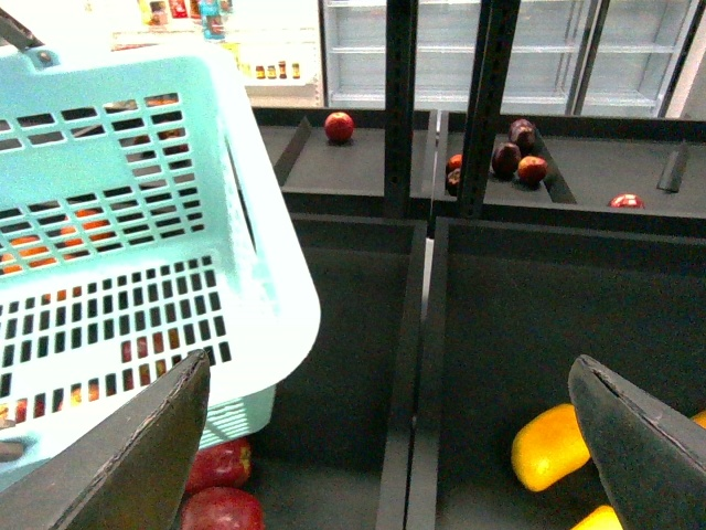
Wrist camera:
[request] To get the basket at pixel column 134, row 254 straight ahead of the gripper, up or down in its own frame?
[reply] down
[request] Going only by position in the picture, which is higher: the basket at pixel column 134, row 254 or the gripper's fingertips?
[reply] the basket at pixel column 134, row 254
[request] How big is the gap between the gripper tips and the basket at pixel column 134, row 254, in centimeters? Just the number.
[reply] 40.8
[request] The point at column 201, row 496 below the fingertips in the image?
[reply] yes
